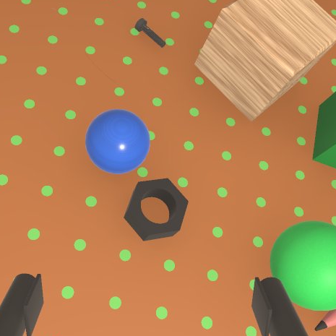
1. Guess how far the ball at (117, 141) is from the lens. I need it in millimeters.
About 174 mm.
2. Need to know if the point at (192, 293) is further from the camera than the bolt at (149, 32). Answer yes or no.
No.
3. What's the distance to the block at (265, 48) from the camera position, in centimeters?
About 19.1 cm.
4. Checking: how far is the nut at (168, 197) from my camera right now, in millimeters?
About 193 mm.
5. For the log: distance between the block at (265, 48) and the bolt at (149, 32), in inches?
About 2.9 in.
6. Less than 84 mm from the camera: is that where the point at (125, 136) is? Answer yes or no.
No.
